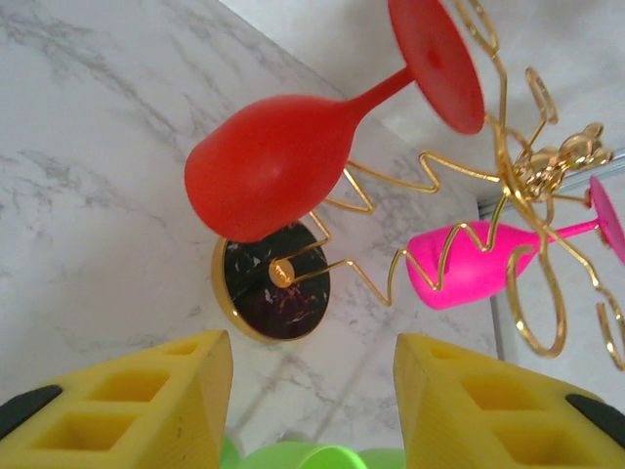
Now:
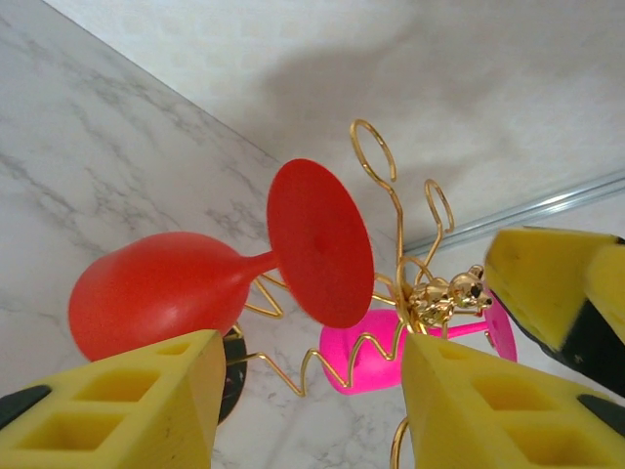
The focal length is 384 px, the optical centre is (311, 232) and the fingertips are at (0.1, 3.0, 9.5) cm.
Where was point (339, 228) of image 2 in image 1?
[449, 53]
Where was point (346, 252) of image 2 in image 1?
[457, 76]
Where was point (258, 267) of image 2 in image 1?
[364, 105]
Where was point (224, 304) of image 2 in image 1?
[328, 155]
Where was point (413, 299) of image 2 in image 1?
[517, 168]
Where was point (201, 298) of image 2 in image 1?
[304, 151]
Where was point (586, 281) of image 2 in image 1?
out of view
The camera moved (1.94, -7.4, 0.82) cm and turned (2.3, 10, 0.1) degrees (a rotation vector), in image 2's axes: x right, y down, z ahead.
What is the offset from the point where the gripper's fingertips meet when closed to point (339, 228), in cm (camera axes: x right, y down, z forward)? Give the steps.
Match in image 1: (449, 53)
Lens distortion: small
Without the rotation = (449, 53) rotated by (-2.3, -10, -0.1) degrees = (375, 79)
Disparity in y = 79 - 228 = -149 px
Pixels from centre = 79 - 232 = -153 px
Depth = (focal length * move down - pixels from centre * move ahead) / disparity = (384 * (-7.4) - (-153) * 0.82) / (-149) = (-2841.6 - (-125.46)) / (-149) = -2716.14 / (-149) = 18.2 cm
Right of the camera = (x - centre x) * depth / focal length = (339 - 311) * 18.2 / 384 = 1.3 cm
Down from the camera = (y - centre y) * depth / focal length = (228 - 232) * 18.2 / 384 = -0.2 cm
From the fingertips = (right, down, depth) - fingertips = (1.3, -0.2, 18.2) - (0.1, 3.0, 9.5) = (1.2, -3.2, 8.7) cm
If I closed now, would that point be between the fingertips? no
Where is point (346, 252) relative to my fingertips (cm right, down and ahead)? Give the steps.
Match in image 1: (457, 76)
Lens distortion: small
Without the rotation = (457, 76) rotated by (-2.3, -10, -0.1) degrees = (383, 100)
Disparity in y = 100 - 252 = -152 px
Pixels from centre = 100 - 232 = -132 px
Depth = (focal length * move down - pixels from centre * move ahead) / disparity = (384 * (-7.4) - (-132) * 0.82) / (-152) = (-2841.6 - (-108.24)) / (-152) = -2733.36 / (-152) = 18.0 cm
Right of the camera = (x - centre x) * depth / focal length = (346 - 311) * 18.0 / 384 = 1.6 cm
Down from the camera = (y - centre y) * depth / focal length = (252 - 232) * 18.0 / 384 = 0.9 cm
From the fingertips = (right, down, depth) - fingertips = (1.6, 0.9, 18.0) - (0.1, 3.0, 9.5) = (1.5, -2.1, 8.5) cm
If I closed now, would that point be between the fingertips? no
